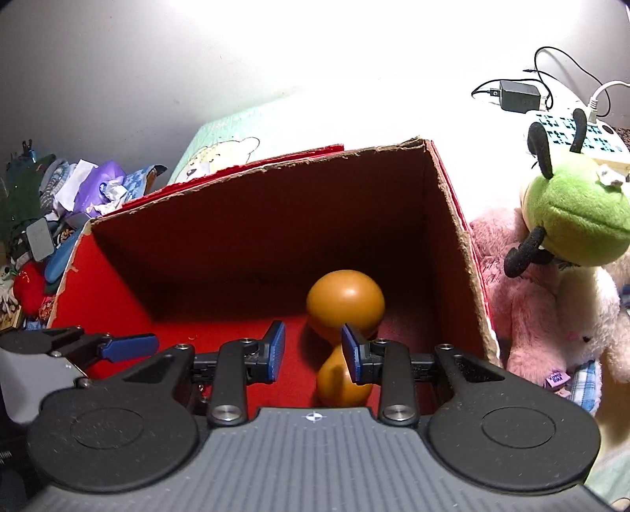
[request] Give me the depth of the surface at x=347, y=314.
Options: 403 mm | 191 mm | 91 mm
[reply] 191 mm
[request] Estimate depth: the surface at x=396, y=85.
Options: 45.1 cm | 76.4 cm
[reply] 45.1 cm
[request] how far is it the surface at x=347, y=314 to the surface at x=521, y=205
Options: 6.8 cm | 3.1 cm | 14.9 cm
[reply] 14.9 cm
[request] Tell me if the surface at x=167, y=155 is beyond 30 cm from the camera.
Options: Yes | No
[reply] Yes
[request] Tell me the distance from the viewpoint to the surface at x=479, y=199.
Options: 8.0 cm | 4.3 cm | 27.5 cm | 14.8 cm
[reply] 27.5 cm
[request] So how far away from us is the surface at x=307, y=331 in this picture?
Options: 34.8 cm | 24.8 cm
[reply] 24.8 cm
